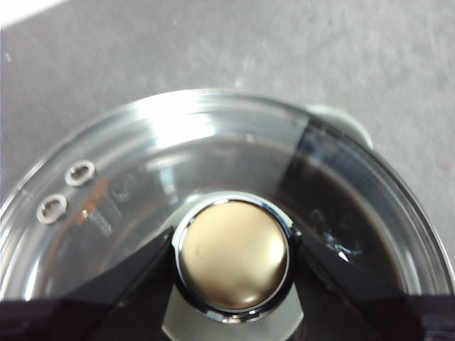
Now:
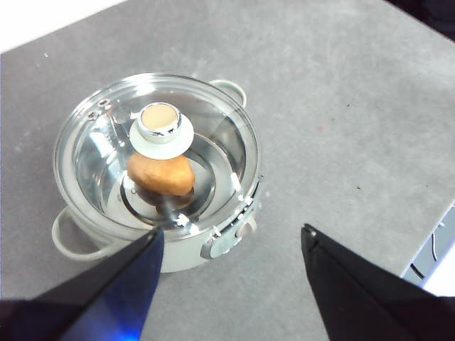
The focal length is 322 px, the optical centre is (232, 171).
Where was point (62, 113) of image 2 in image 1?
[33, 156]
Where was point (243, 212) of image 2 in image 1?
out of view
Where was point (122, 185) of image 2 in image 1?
hidden
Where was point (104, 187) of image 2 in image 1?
hidden
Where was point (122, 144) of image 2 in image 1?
hidden
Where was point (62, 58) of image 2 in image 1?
[33, 62]
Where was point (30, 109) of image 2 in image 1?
out of view
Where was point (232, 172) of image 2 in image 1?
hidden
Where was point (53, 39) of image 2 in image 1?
[21, 32]
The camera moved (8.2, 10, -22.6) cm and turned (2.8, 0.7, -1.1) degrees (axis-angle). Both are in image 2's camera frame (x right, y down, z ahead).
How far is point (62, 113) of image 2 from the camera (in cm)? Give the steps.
In image 1: (33, 156)
Lens distortion: small
Without the rotation = (33, 156) rotated by (-2.8, -0.7, 1.1) degrees = (28, 168)
Shift in y = 168 − 113 = 55 px
Pixels from centre = 168 − 171 = -3 px
Depth = (focal length × move down − pixels from centre × move ahead) ÷ shift = (322 × 10 − (-3) × (-22.6)) ÷ 55 = (3220 − 67.8) ÷ 55 = 3152.2 ÷ 55 = 57.3 cm
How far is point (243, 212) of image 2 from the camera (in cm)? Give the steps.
In image 1: out of view, so can't triangulate
Depth ≈ 37.6 cm
